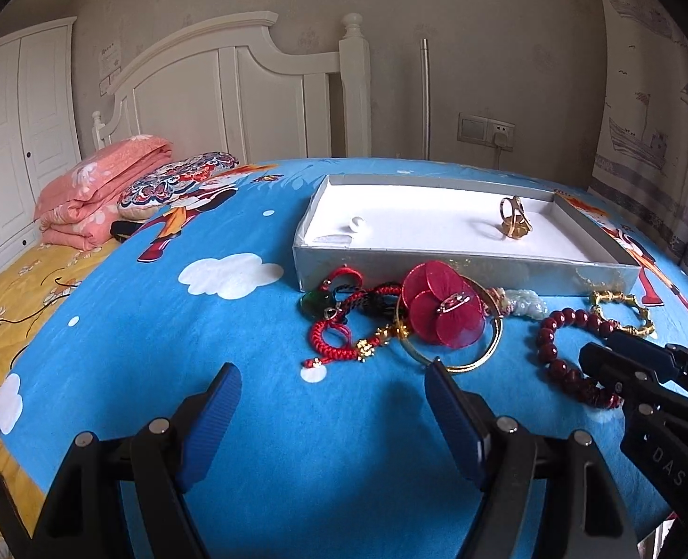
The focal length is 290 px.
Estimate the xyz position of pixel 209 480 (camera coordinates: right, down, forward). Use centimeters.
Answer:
(-5.4, 8.1, 8.7)

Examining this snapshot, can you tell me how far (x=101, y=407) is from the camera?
10.7 cm

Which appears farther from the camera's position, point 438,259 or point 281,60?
point 281,60

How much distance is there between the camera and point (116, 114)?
963mm

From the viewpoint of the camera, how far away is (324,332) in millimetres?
156

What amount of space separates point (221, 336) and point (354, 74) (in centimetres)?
80.9

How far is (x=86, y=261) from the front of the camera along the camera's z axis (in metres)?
0.62

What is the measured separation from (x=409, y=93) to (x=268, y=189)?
0.62m

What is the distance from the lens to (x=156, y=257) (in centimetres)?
24.0

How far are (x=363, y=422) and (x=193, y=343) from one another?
0.349ft

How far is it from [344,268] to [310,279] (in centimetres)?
2.3

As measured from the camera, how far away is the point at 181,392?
0.12 meters

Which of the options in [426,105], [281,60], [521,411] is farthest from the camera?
[281,60]

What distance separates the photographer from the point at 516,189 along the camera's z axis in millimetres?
292

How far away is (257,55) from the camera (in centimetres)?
71.0

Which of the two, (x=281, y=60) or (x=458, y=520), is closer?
(x=458, y=520)

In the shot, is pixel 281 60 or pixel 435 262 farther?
pixel 281 60

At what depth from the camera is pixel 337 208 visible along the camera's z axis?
0.919 feet

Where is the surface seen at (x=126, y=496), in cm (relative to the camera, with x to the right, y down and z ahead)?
(-9.5, 9.4, 7.2)

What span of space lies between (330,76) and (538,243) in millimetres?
779

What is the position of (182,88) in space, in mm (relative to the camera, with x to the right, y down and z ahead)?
(-618, -761, 828)

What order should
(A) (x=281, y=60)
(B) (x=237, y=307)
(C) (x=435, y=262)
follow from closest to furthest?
(C) (x=435, y=262), (B) (x=237, y=307), (A) (x=281, y=60)
